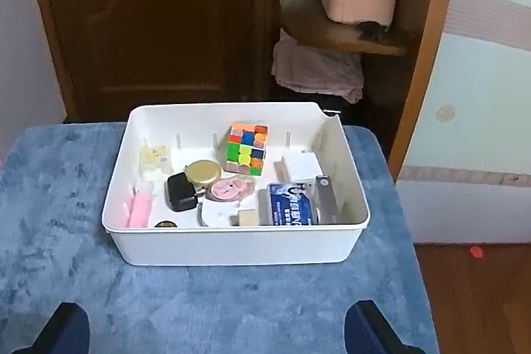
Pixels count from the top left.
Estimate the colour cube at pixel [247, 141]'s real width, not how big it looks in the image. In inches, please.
Maybe 2.2 in.
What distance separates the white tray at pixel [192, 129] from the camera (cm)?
Somewhere near 63.1 cm.
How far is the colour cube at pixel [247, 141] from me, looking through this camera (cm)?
Looks like 58.4 cm.
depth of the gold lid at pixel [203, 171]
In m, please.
The camera is 0.603 m from the gold lid at pixel [203, 171].
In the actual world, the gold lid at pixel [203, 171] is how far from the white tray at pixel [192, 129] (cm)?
approx 7.5 cm
